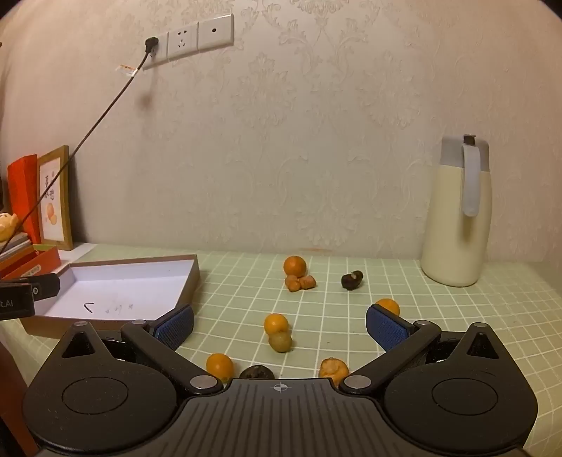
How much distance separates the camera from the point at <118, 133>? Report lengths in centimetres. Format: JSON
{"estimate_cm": 58.4}
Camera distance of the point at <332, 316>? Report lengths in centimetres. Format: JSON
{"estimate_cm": 37.2}
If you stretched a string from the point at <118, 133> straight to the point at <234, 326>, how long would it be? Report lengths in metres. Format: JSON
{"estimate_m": 0.614}
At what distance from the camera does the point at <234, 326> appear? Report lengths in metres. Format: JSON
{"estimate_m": 0.357}
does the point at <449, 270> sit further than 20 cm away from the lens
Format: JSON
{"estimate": true}
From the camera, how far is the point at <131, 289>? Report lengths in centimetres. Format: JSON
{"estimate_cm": 45.1}
